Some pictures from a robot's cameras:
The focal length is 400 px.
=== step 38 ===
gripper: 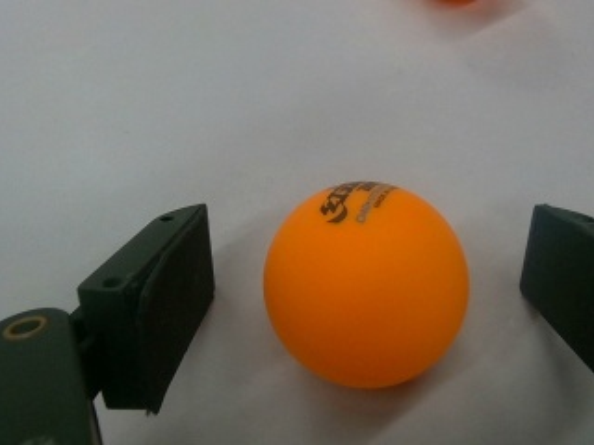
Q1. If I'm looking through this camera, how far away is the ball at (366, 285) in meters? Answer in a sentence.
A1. The distance from the camera to the ball at (366, 285) is 0.064 metres.

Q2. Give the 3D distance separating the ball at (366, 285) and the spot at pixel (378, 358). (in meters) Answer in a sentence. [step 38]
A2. The estimated distance from the spot at pixel (378, 358) to the ball at (366, 285) is 0.014 metres.

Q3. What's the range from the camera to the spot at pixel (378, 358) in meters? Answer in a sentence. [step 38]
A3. The spot at pixel (378, 358) lies at roughly 0.067 metres from the camera.

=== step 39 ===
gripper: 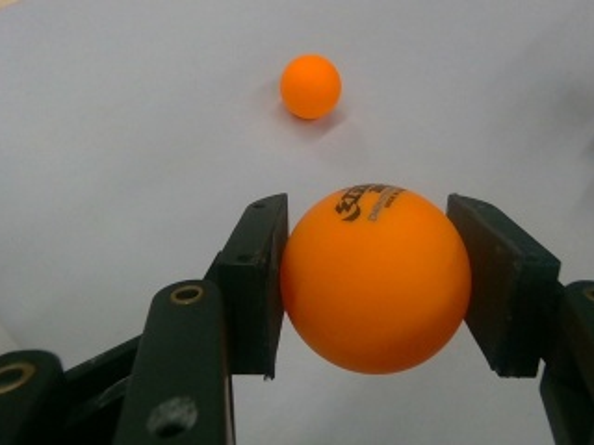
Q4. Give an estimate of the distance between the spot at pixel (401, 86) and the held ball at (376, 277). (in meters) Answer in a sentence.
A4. The distance from the spot at pixel (401, 86) to the held ball at (376, 277) is 0.258 metres.

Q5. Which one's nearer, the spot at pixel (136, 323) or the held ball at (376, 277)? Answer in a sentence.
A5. The nearer to the camera, of the spot at pixel (136, 323) and the held ball at (376, 277), is the held ball at (376, 277).

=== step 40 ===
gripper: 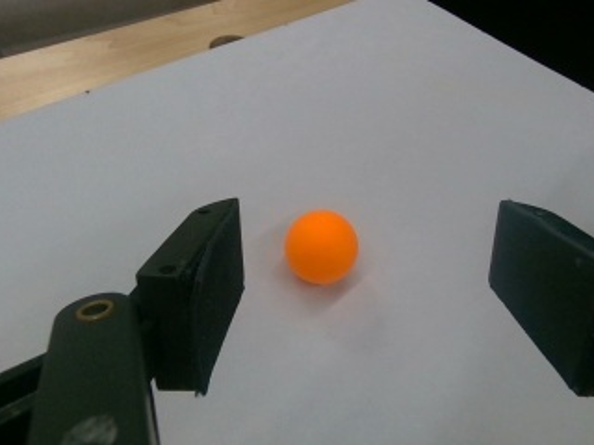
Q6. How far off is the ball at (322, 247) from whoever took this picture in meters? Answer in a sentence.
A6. As far as I can tell, the ball at (322, 247) is 0.206 metres from the camera.

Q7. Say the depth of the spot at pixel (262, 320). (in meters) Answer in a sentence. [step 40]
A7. The camera is separated from the spot at pixel (262, 320) by 0.212 metres.

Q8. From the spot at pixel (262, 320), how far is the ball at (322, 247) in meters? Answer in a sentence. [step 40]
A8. A straight line from the spot at pixel (262, 320) to the ball at (322, 247) would be 0.050 metres long.

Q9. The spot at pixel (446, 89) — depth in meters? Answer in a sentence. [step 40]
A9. The distance between the camera and the spot at pixel (446, 89) comes out to 0.366 metres.

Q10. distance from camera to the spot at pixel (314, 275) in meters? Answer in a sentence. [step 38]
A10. Looking through the camera, the spot at pixel (314, 275) is about 0.066 metres away.

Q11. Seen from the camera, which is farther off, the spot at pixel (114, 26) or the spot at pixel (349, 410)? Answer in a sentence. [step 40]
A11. Comparing how far the spot at pixel (114, 26) and the spot at pixel (349, 410) are from the camera, the farther is the spot at pixel (114, 26).

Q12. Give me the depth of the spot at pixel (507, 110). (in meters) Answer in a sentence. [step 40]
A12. Relative to the camera, the spot at pixel (507, 110) sits at a depth of 0.358 metres.

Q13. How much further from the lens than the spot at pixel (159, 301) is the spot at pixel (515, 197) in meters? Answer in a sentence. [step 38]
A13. The spot at pixel (515, 197) is farther from the camera than the spot at pixel (159, 301) by 0.042 metres.

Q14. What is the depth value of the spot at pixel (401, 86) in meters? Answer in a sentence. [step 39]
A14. The estimated depth of the spot at pixel (401, 86) from the camera is 0.299 metres.

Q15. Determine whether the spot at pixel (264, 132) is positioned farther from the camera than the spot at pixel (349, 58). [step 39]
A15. Nope.

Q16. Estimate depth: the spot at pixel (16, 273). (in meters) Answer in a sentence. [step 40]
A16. Looking through the camera, the spot at pixel (16, 273) is about 0.215 metres away.

